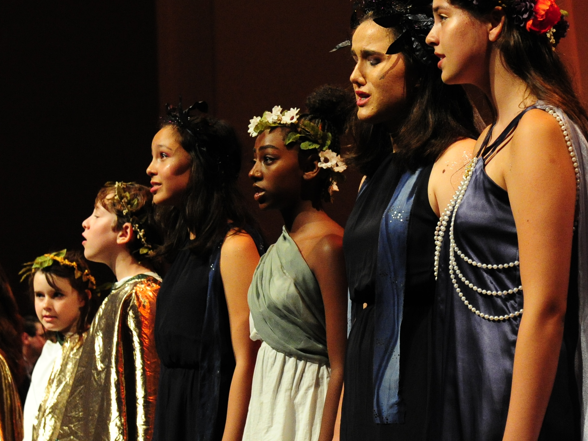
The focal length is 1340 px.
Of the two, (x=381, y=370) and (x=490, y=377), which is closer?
(x=490, y=377)

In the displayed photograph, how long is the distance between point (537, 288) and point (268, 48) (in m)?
6.08

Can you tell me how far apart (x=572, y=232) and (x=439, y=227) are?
0.86 feet

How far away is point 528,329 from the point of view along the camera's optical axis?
81.6 inches

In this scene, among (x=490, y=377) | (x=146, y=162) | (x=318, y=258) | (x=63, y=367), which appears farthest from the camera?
(x=146, y=162)

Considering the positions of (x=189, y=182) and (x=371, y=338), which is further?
(x=189, y=182)

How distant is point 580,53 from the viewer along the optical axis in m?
4.31

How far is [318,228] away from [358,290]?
43cm

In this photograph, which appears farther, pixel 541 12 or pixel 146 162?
pixel 146 162

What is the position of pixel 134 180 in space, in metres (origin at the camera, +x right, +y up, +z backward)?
(-0.86, 0.22, -7.38)

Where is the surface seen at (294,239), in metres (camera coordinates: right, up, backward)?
(0.00, -0.04, -3.14)

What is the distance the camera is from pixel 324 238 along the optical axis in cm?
307

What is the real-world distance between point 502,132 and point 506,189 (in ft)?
0.34

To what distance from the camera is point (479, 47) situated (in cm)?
233

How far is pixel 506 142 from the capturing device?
7.27 feet

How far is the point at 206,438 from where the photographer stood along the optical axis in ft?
10.6

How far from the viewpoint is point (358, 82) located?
9.03 ft

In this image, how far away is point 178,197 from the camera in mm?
3554

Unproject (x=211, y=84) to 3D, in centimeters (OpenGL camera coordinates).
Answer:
(-47, 77, -775)

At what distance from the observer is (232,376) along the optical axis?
329 cm

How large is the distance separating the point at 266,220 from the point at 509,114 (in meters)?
5.47

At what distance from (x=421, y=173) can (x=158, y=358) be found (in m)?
1.27

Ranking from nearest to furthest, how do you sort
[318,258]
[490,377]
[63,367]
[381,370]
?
[490,377]
[381,370]
[318,258]
[63,367]
